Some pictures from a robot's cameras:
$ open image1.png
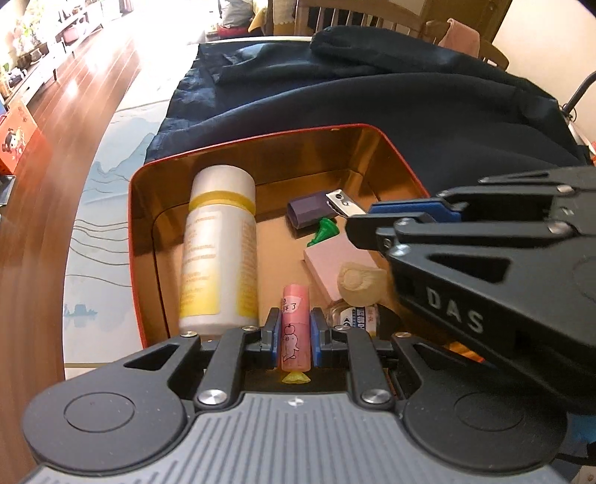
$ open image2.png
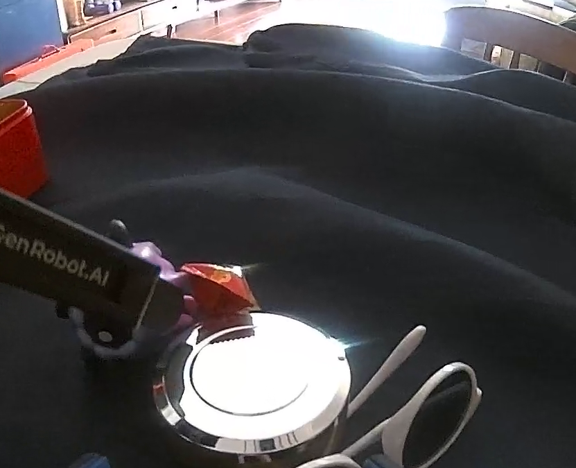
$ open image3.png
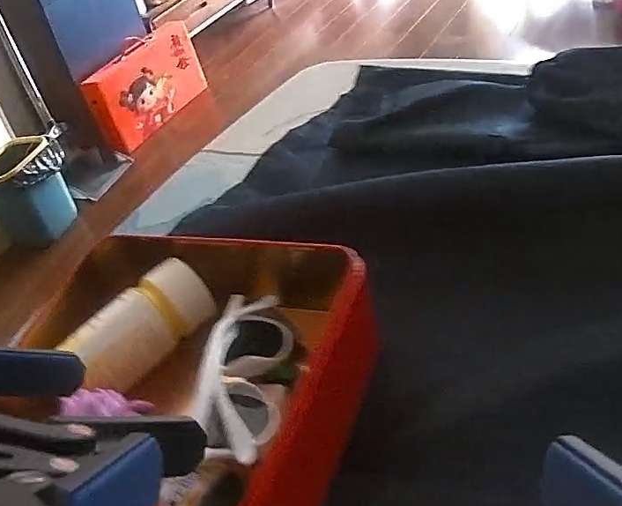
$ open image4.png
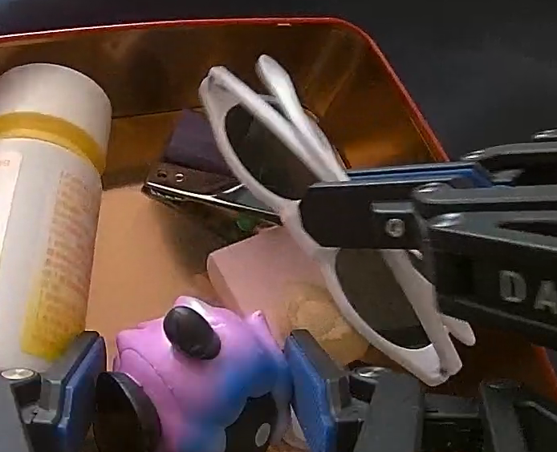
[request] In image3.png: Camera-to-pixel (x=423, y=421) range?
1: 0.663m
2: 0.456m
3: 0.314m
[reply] 3: 0.314m
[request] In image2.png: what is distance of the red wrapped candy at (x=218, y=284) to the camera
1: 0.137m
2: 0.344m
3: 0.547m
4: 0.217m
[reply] 4: 0.217m
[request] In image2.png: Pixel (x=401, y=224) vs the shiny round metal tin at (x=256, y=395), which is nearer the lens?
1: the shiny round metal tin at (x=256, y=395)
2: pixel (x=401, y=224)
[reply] 1: the shiny round metal tin at (x=256, y=395)
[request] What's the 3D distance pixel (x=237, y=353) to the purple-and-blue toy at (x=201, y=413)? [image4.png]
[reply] 0.016m
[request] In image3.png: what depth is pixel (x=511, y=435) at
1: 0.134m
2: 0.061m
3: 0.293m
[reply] 3: 0.293m
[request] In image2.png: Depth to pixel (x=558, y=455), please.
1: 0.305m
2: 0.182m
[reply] 2: 0.182m
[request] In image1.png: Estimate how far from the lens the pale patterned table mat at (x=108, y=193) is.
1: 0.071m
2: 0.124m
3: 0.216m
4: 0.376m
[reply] 3: 0.216m
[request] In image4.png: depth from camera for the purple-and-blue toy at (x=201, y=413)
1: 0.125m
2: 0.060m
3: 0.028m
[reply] 1: 0.125m
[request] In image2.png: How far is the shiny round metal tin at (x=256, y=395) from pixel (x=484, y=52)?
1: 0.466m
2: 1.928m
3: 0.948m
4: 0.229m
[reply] 3: 0.948m
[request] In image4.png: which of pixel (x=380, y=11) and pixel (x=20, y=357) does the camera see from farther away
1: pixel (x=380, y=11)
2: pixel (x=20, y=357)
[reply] 1: pixel (x=380, y=11)
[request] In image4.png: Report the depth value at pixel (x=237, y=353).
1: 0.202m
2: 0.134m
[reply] 2: 0.134m
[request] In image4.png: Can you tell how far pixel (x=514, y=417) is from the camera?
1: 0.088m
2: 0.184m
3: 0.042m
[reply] 1: 0.088m
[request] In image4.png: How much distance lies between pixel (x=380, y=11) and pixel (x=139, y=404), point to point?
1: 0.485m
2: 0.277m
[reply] 2: 0.277m
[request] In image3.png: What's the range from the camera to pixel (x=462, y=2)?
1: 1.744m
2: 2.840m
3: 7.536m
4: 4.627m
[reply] 2: 2.840m
